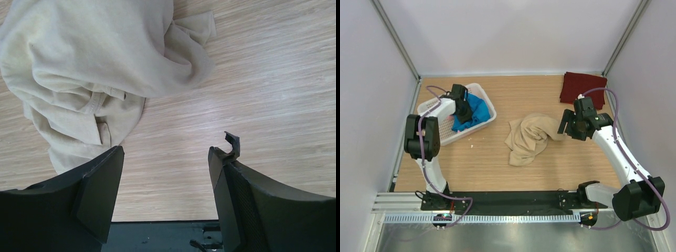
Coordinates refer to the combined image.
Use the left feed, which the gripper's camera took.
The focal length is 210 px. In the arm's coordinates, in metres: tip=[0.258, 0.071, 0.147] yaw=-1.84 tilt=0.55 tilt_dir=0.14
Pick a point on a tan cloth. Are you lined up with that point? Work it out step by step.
Tan cloth: at (90, 68)
Going straight down, the gripper lands at: (191, 103)
Error right in the image ≈ -0.093 m
Error up in the image ≈ 0.049 m
Image right, in the arm's axes = (cos(yaw), sin(yaw)) = (cos(-1.84), sin(-1.84)) = (-0.266, -0.964)
Image up, in the arm's axes = (-sin(yaw), cos(yaw)) = (0.964, -0.266)
Move = error right × image right + error up × image up = -0.093 × (-0.266, -0.964) + 0.049 × (0.964, -0.266) = (0.072, 0.077) m
New position = tip + move = (0.258, 0.071) + (0.072, 0.077) = (0.330, 0.148) m
Length of the move = √(0.072² + 0.077²) = 0.105 m
Lined up (within 0.02 m)? 0.105 ≥ 0.02, so no
